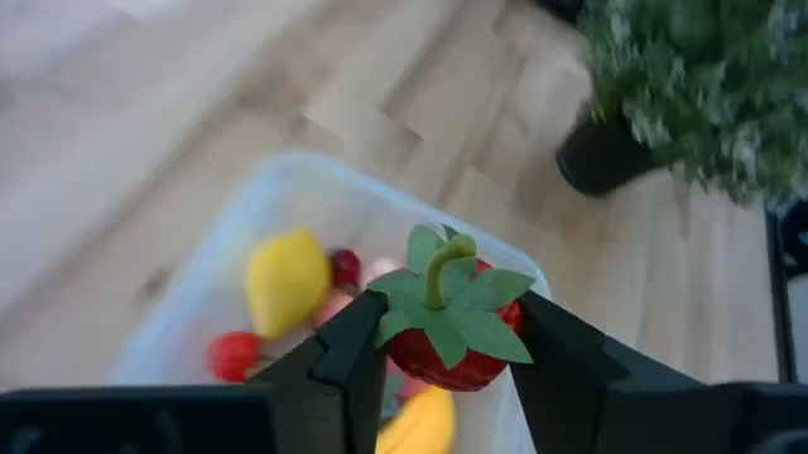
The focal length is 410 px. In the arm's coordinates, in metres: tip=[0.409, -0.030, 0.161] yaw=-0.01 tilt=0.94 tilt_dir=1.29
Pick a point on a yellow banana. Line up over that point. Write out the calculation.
Yellow banana: pixel (419, 434)
Spot straight below the gripper: (445, 303)
Error right in the image ≈ 0.050 m (measured parallel to the ground, though from here the point appears left of the landing spot)
Error up in the image ≈ -0.019 m
Image right, in the arm's axes = (cos(yaw), sin(yaw)) = (cos(-0.01), sin(-0.01)) = (1.000, -0.010)
Image up, in the arm's axes = (-sin(yaw), cos(yaw)) = (0.010, 1.000)
Move = error right × image right + error up × image up = 0.050 × (1.000, -0.010) + (-0.019) × (0.010, 1.000) = (0.050, -0.019) m
Goal = tip + move = (0.409, -0.030) + (0.050, -0.019) = (0.459, -0.049) m
Distance to move = √(0.050² + (-0.019)²) = 0.053 m
Lined up before moving (within 0.02 m)? 0.053 ≥ 0.02, so no
